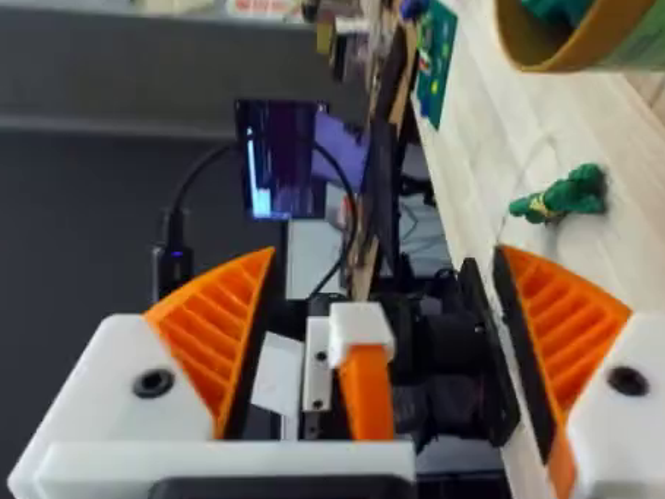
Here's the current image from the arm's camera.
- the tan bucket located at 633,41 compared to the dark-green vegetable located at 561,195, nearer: The tan bucket
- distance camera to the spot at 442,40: 2.5 feet
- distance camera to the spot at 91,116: 7.5 feet
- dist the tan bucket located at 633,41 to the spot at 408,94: 2.5 feet
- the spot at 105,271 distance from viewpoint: 6.3 feet
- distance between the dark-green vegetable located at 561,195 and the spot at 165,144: 6.9 feet
